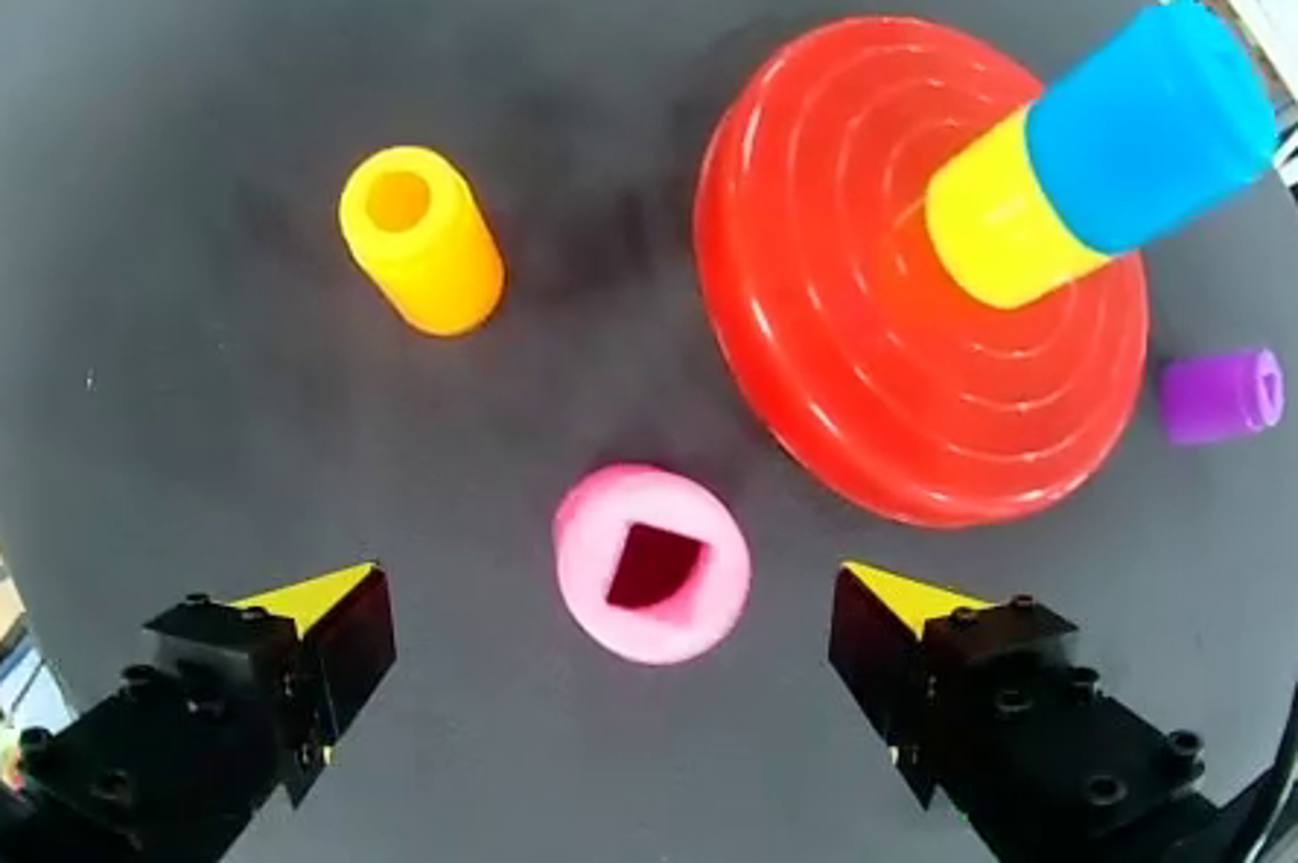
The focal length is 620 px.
Measure the width of the pink cylinder located at (654, 558) from the image. 34 mm
Depth to the pink cylinder located at (654, 558), please. 105 mm
